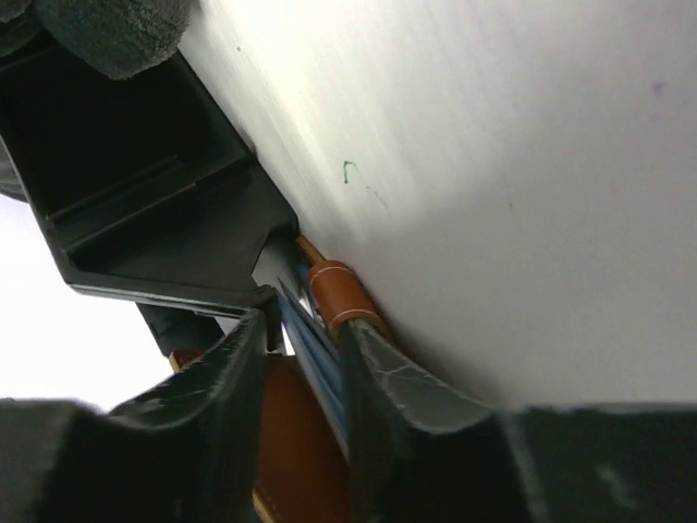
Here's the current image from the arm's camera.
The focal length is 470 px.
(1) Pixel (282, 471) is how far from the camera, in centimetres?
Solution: 13.1 cm
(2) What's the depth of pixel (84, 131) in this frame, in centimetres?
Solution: 16.8 cm
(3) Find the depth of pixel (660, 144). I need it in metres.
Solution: 0.044 m
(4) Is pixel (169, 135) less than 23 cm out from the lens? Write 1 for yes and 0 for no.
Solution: 1
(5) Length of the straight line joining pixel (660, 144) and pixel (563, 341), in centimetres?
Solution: 3.6 cm
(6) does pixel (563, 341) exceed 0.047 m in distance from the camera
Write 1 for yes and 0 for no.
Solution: 1
